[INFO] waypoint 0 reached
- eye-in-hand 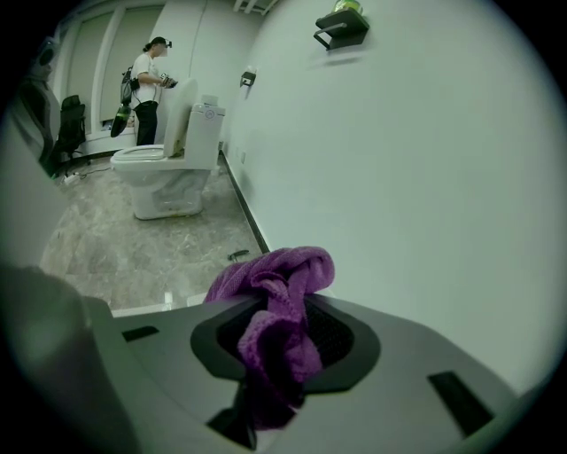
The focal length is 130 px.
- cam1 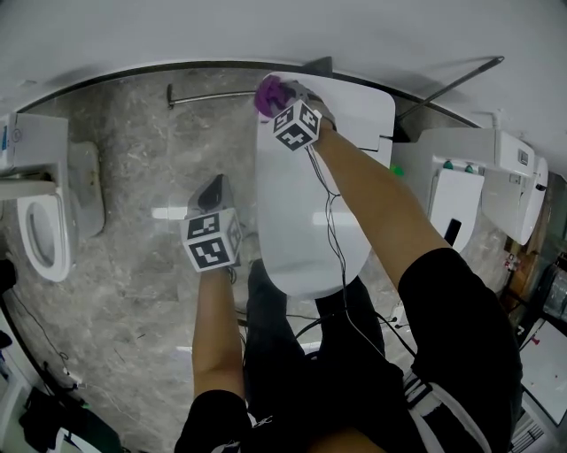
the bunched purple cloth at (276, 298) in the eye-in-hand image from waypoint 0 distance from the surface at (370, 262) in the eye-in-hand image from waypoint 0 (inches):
11.6
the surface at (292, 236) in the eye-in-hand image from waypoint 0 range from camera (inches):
21.9
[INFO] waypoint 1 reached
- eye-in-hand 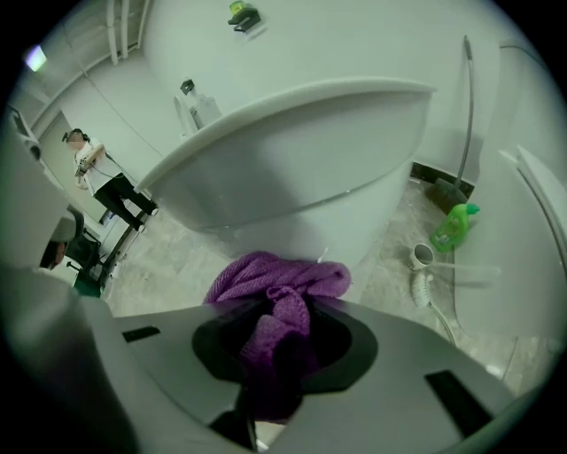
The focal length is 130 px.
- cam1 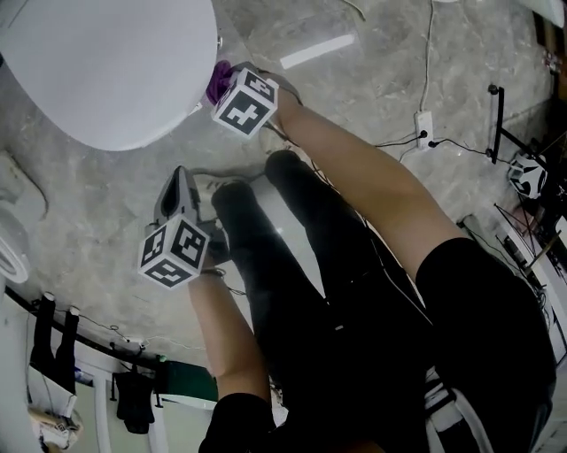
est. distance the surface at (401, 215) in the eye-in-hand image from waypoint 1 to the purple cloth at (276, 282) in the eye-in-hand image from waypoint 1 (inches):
26.9
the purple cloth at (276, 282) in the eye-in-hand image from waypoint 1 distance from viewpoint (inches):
3.8
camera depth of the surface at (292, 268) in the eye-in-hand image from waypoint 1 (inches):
4.0
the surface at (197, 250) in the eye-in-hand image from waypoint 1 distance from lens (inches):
28.2
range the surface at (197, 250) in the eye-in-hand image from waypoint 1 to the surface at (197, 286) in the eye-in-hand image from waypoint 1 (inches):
9.2
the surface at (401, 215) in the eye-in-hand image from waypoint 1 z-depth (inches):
20.0
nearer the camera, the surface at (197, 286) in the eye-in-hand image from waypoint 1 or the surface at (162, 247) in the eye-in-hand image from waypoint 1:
surface at (197, 286) in the eye-in-hand image from waypoint 1
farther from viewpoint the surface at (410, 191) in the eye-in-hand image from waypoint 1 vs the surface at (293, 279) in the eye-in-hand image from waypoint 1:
surface at (410, 191) in the eye-in-hand image from waypoint 1
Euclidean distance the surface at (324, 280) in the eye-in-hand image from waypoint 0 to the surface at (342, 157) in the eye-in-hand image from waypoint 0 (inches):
13.7
